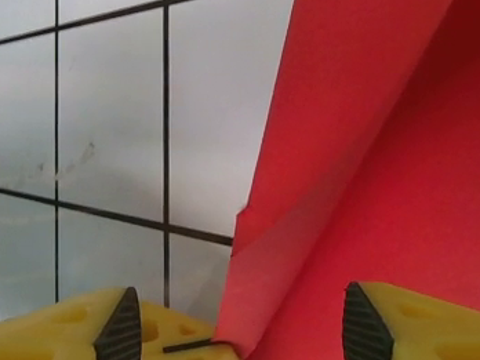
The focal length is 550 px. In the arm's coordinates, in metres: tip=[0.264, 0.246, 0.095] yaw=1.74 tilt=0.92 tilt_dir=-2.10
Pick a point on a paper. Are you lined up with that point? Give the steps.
Paper: at (436, 146)
Where the gripper would land if it went straight down: (453, 248)
Offset right in the picture ~ -0.002 m
Offset up in the picture ~ 0.028 m
Picture right, in the arm's axes = (cos(yaw), sin(yaw)) = (cos(1.74), sin(1.74)) = (-0.168, 0.986)
Picture up, in the arm's axes = (-sin(yaw), cos(yaw)) = (-0.986, -0.168)
Move = offset right * picture right + offset up * picture up = -0.002 * (-0.168, 0.986) + 0.028 * (-0.986, -0.168) = (-0.027, -0.007) m
New position = tip + move = (0.264, 0.246) + (-0.027, -0.007) = (0.237, 0.239) m
Distance to move = sqrt((-0.027)**2 + (-0.007)**2) = 0.028 m
Lined up (within 0.02 m)? 0.028 >= 0.02, so no
